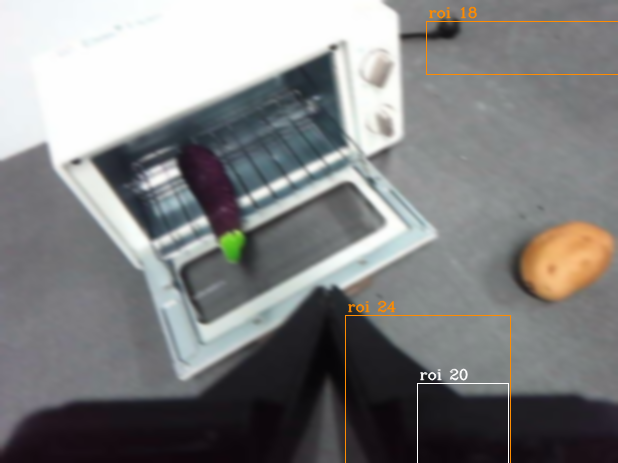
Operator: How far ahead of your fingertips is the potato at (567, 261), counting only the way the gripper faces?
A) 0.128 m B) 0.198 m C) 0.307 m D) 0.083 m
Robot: C)
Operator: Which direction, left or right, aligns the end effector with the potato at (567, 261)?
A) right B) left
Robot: A)
